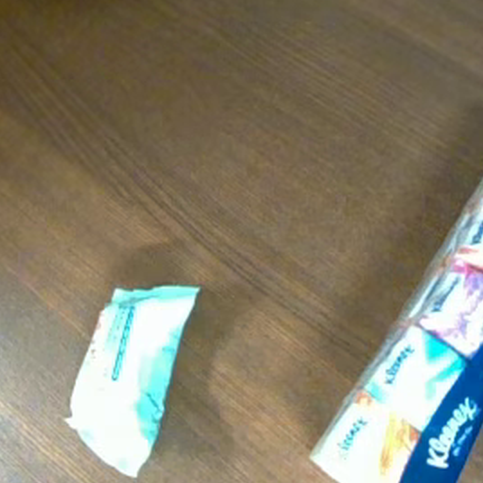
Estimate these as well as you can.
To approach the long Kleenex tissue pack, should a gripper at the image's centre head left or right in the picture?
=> Right
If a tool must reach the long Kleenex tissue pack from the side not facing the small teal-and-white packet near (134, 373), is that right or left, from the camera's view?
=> Right
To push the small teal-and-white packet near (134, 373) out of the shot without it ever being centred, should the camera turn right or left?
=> Right
